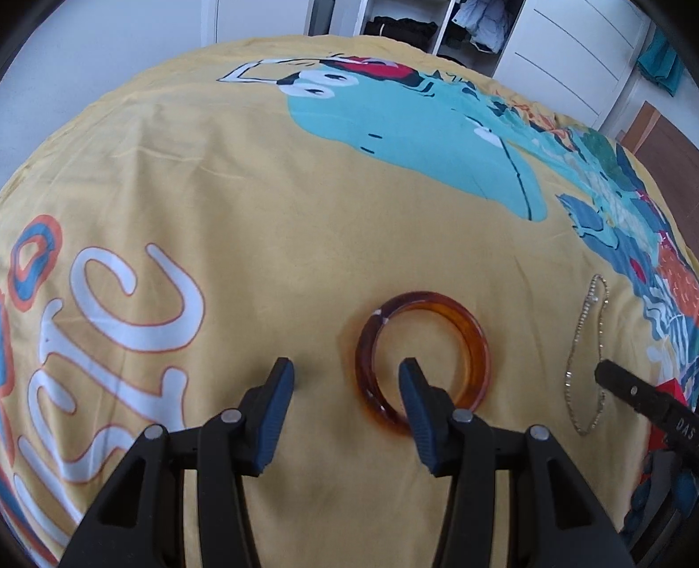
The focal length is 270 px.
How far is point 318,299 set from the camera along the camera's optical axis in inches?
5.45

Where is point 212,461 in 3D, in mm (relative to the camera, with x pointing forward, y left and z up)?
(53, 35, -46)

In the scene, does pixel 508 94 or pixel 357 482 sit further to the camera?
pixel 508 94

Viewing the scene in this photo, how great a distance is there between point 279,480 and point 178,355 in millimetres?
73

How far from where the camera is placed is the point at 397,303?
135mm

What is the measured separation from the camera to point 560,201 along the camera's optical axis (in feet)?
0.87

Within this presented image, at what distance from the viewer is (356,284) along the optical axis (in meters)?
0.15

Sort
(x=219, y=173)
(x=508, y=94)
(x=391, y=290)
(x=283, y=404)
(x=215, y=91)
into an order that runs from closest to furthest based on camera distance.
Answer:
(x=283, y=404) → (x=391, y=290) → (x=219, y=173) → (x=215, y=91) → (x=508, y=94)

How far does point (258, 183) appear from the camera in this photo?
17.2cm

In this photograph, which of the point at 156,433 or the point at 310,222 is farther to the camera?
the point at 310,222

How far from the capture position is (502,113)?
0.43 meters

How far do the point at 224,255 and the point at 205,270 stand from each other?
0.01 metres

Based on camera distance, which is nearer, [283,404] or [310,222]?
[283,404]

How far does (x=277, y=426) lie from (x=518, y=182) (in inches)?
12.86

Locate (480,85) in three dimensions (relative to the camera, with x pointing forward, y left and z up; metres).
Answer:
(0.556, -0.373, 0.570)

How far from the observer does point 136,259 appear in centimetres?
12.1

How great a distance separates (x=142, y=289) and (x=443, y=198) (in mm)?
212

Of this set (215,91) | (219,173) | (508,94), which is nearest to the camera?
(219,173)

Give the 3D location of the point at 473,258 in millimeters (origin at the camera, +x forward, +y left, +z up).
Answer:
(169, -83, 18)

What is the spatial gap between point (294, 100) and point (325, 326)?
0.26 meters

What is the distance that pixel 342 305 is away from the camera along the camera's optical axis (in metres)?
0.14

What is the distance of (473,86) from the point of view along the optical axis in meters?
0.46

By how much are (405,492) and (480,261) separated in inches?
5.78
